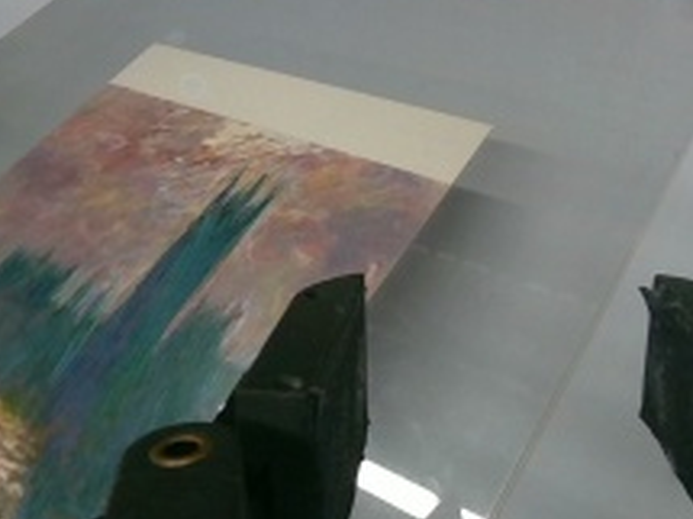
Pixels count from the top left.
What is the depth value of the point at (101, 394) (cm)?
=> 15.9cm
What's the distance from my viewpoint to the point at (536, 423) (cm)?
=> 16.3cm
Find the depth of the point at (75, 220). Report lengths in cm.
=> 20.0cm
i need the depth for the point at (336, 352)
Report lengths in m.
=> 0.080m
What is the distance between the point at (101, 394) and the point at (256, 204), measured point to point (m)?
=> 0.058m
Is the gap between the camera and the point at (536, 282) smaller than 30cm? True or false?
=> true
